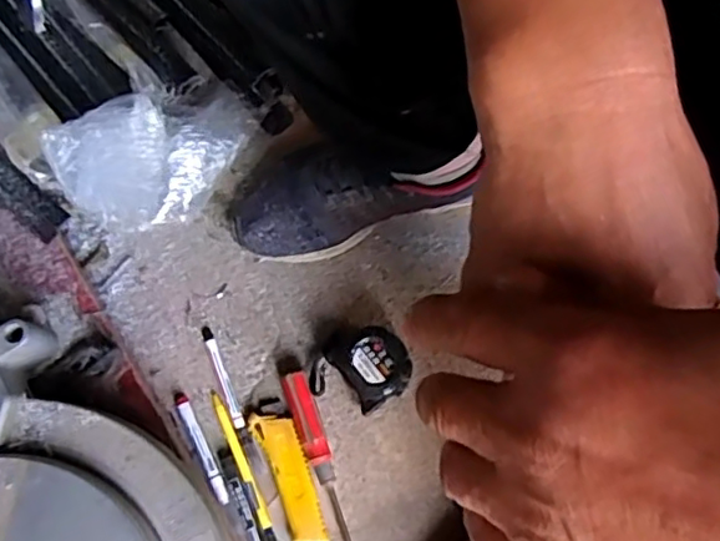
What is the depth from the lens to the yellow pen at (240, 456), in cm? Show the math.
Edge pixels: (216, 393), (270, 540)
Actual span across the line of sight ≈ 14.5 cm
Span in the image = √((270 - 216)² + (540 - 393)²) = 157 px
Focal length ≈ 720 px
Distance from the camera = focal length × actual span / span in the image = 720 × 14.5 / 157 = 66.5 cm
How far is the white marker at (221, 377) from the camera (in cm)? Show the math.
Edge pixels: (204, 325), (242, 429)
Actual span across the line of sight ≈ 10.5 cm
Span in the image = √((242 - 204)² + (429 - 325)²) = 111 px
Distance from the camera = focal length × actual span / span in the image = 720 × 10.5 / 111 = 68.1 cm
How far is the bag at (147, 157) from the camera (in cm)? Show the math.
Edge pixels: (66, 197), (247, 109)
Actual span across the line of sight ≈ 19.4 cm
Span in the image = √((247 - 66)² + (197 - 109)²) = 201 px
Distance from the camera = focal length × actual span / span in the image = 720 × 19.4 / 201 = 69.5 cm
